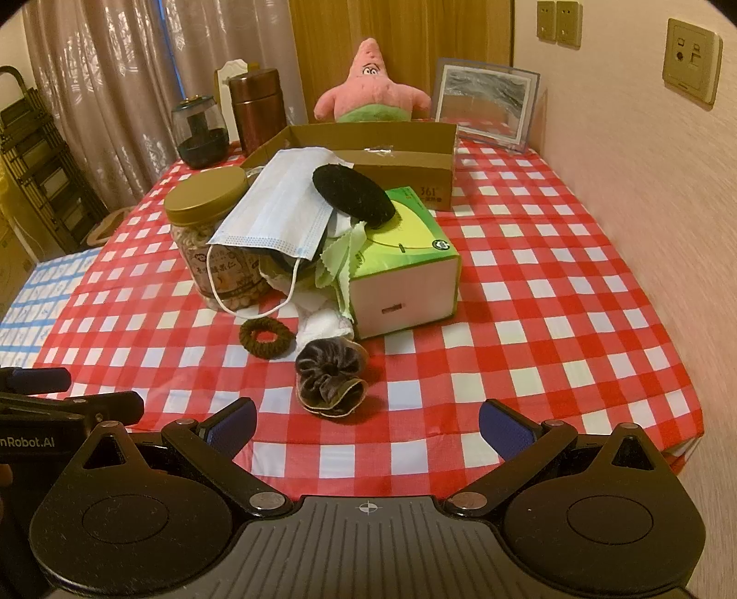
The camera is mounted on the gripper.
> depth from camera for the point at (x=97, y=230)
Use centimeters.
163.2 centimeters
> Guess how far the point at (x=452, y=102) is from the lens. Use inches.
23.3 inches
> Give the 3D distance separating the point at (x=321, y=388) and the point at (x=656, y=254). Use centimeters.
40.3 centimeters
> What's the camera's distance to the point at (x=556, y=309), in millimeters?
321 millimeters
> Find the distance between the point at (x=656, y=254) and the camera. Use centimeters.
29.9 centimeters
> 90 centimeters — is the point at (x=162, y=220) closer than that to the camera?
yes
